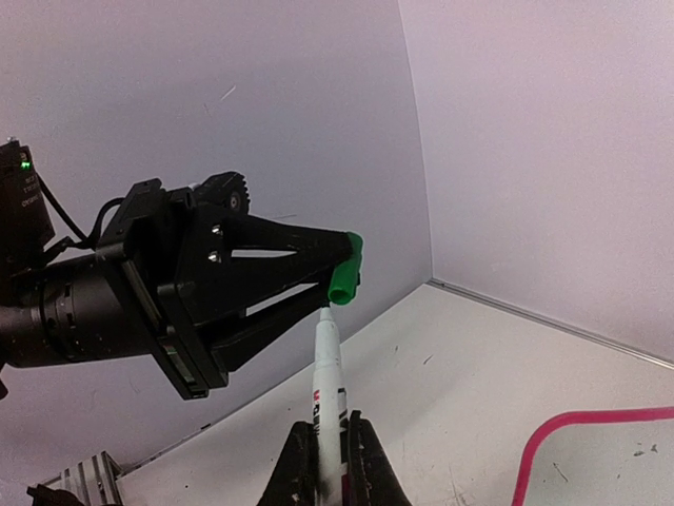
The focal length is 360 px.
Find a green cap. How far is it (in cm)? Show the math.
Location: (345, 270)
Edge pixels: (337, 266), (361, 274)
Apparent size = √((361 − 337)² + (274 − 266)²) = 25 px
True size ≈ 1.2 cm
Distance = focal length × true size / apparent size = 360 × 1.2 / 25 = 17.3 cm
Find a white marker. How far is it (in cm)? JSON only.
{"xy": [331, 382], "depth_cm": 9.8}
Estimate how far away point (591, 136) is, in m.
0.431
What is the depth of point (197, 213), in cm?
16.4
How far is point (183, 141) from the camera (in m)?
0.442
